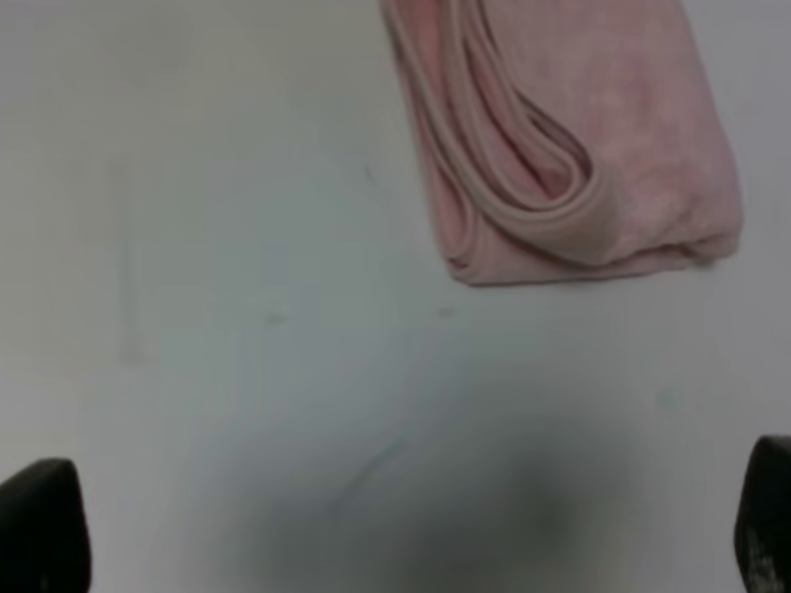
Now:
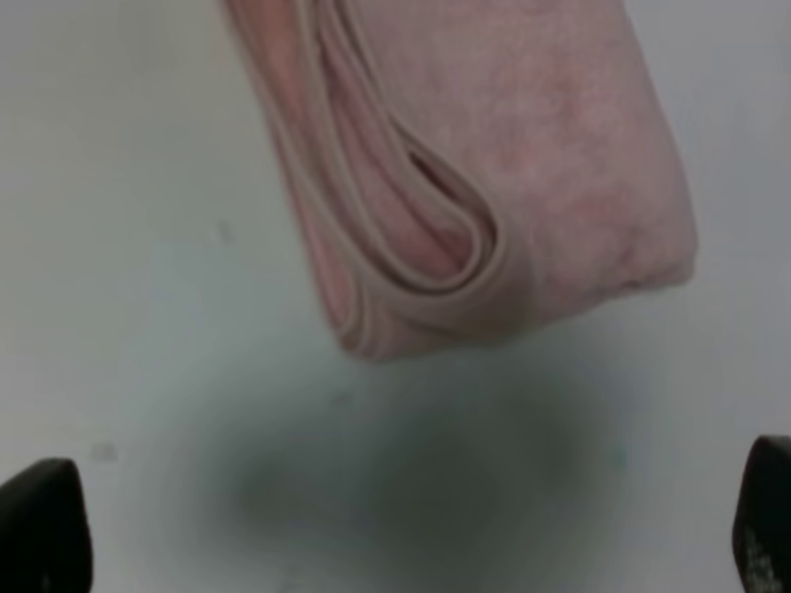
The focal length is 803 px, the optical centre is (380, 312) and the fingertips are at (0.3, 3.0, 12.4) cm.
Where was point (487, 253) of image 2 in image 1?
[582, 184]
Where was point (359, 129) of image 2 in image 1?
[485, 97]
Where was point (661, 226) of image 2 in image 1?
[715, 199]
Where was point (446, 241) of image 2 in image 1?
[545, 181]
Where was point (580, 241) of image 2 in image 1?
[651, 198]
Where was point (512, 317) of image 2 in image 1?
[597, 243]
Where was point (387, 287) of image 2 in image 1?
[502, 207]
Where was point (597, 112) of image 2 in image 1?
[668, 109]
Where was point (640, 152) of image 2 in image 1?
[701, 141]
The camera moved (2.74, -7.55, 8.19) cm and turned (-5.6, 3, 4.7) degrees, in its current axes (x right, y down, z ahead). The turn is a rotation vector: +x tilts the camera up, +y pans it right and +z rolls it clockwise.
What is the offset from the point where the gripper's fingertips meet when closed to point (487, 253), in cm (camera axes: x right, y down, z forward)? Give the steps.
In image 1: (582, 184)
Lens distortion: small
With the camera's turn undone = (582, 184) rotated by (5.6, -3, -4.7) degrees = (527, 89)
Disparity in y = 89 - 253 = -164 px
Pixels from centre = 89 - 312 = -223 px
Depth = (focal length * move down - pixels from centre * move ahead) / disparity = (803 * (-7.55) - (-223) * 8.19) / (-164) = (-6062.65 - (-1826.37)) / (-164) = -4236.28 / (-164) = 25.8 cm
Right of the camera = (x - centre x) * depth / focal length = (487 - 380) * 25.8 / 803 = 3.4 cm
Down from the camera = (y - centre y) * depth / focal length = (253 - 312) * 25.8 / 803 = -1.9 cm
Offset = (right, down, depth) - fingertips = (3.4, -1.9, 25.8) - (0.3, 3.0, 12.4) = (3.1, -4.9, 13.4) cm
If I closed now, would that point be between the fingertips? no
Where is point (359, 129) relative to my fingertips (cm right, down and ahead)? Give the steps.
In image 1: (485, 97)
Lens distortion: small
With the camera's turn undone = (485, 97) rotated by (5.6, -3, -4.7) degrees = (423, 5)
Disparity in y = 5 - 129 = -124 px
Pixels from centre = 5 - 312 = -307 px
Depth = (focal length * move down - pixels from centre * move ahead) / disparity = (803 * (-7.55) - (-307) * 8.19) / (-124) = (-6062.65 - (-2514.33)) / (-124) = -3548.32 / (-124) = 28.6 cm
Right of the camera = (x - centre x) * depth / focal length = (359 - 380) * 28.6 / 803 = -0.7 cm
Down from the camera = (y - centre y) * depth / focal length = (129 - 312) * 28.6 / 803 = -6.5 cm
Offset = (right, down, depth) - fingertips = (-0.7, -6.5, 28.6) - (0.3, 3.0, 12.4) = (-1.0, -9.5, 16.2) cm
If I closed now, would that point be between the fingertips? no
